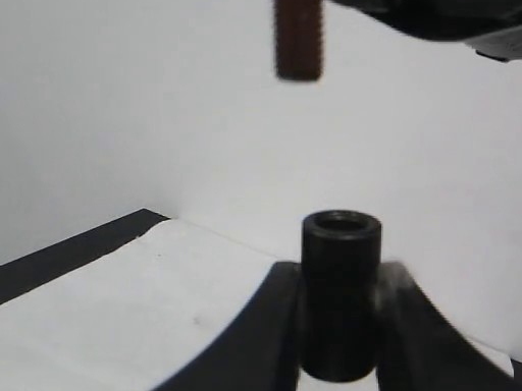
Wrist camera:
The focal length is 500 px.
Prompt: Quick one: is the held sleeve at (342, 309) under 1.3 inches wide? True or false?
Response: true

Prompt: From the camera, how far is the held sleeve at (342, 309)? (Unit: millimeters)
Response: around 101 millimeters

